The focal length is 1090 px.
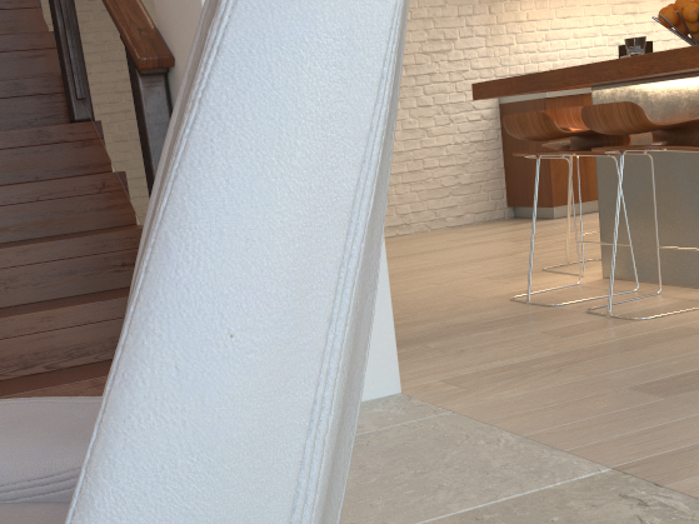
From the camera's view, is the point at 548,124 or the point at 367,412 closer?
the point at 367,412

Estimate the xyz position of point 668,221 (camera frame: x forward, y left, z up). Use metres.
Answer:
(4.54, -1.32, 0.16)

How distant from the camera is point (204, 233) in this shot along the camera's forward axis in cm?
66

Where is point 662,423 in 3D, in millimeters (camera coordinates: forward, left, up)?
(2625, -765, -393)

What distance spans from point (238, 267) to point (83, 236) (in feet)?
10.3

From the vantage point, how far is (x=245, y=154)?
674 mm

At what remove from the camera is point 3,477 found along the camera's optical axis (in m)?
1.20

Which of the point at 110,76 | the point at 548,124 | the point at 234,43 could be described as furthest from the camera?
the point at 548,124

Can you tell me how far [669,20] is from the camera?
4434 mm

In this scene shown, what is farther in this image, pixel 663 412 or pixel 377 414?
pixel 377 414

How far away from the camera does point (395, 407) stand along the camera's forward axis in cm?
309

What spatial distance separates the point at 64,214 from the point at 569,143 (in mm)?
2492

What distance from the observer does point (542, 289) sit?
487 cm

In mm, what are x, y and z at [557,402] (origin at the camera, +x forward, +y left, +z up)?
(2940, -566, -381)

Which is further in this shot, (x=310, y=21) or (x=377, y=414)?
(x=377, y=414)

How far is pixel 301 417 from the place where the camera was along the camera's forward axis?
686mm

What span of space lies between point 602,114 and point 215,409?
3.53 m

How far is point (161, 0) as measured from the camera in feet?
10.7

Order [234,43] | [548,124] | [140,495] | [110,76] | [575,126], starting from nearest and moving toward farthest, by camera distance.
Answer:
[140,495], [234,43], [110,76], [548,124], [575,126]

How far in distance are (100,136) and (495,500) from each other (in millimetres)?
2369

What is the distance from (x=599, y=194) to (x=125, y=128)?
224 centimetres

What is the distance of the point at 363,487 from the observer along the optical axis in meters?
2.41

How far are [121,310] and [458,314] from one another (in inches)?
60.4
